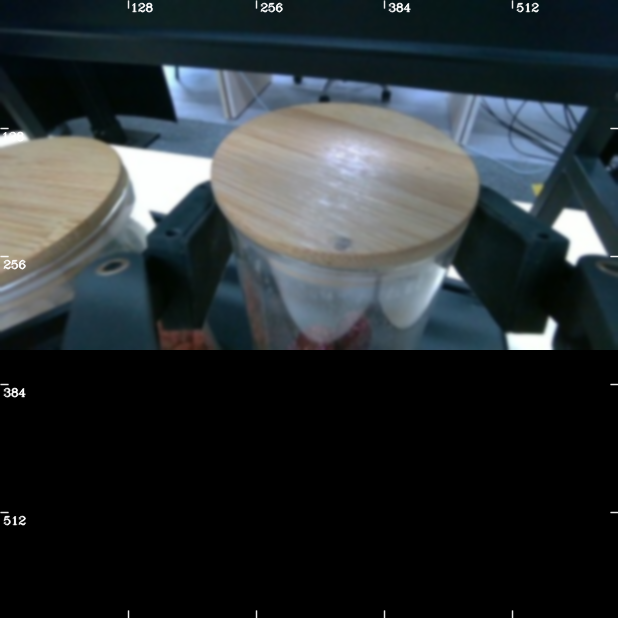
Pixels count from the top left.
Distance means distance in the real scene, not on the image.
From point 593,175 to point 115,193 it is 19 cm.
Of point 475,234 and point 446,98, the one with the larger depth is point 446,98.
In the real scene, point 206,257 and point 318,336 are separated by 3 cm, point to point.
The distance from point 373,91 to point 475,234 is 204 cm.
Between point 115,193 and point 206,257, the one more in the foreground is point 206,257.
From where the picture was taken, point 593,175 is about 14 cm away.
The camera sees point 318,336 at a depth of 7 cm.
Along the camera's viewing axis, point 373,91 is 201 cm out.
